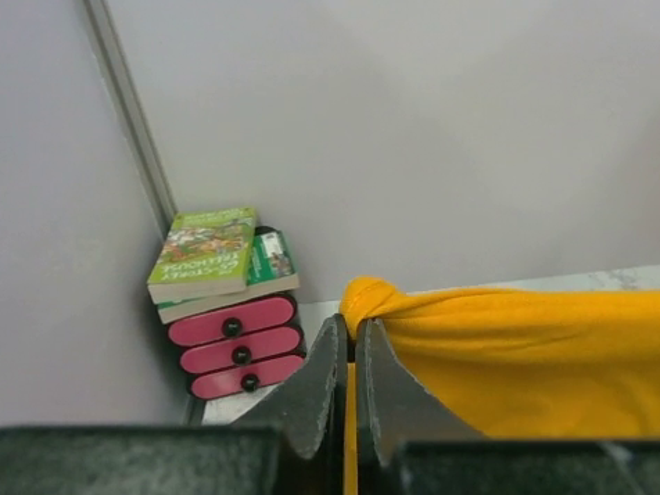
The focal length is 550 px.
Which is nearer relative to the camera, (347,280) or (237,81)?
(237,81)

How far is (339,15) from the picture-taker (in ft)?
2.471

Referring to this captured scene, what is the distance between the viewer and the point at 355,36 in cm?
76.9

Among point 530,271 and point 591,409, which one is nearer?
point 591,409

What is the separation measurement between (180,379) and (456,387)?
0.819 metres

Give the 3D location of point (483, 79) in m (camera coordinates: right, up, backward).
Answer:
(0.229, 0.251, -0.803)

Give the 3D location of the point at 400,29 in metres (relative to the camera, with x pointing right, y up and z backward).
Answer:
(0.099, 0.307, -0.763)

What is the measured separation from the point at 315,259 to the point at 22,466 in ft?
3.137

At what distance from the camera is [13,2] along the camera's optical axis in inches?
22.90

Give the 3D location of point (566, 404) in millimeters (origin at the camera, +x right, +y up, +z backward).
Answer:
(82, -54, -183)

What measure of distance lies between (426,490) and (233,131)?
0.854 metres

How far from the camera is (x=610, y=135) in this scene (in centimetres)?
85.1

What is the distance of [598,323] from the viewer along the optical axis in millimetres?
160

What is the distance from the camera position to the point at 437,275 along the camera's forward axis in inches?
39.71

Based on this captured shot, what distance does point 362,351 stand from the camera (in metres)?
0.108

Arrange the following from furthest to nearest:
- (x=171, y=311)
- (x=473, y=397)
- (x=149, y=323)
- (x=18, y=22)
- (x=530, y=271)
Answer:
(x=530, y=271) → (x=149, y=323) → (x=171, y=311) → (x=18, y=22) → (x=473, y=397)

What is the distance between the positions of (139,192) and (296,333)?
32.1 centimetres

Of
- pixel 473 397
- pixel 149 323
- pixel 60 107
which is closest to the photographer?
pixel 473 397

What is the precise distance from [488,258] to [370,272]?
0.717 feet

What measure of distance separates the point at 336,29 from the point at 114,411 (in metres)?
0.587

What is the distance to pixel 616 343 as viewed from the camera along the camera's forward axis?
0.537ft

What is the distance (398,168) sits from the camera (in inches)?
34.88

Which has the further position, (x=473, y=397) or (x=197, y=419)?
(x=197, y=419)
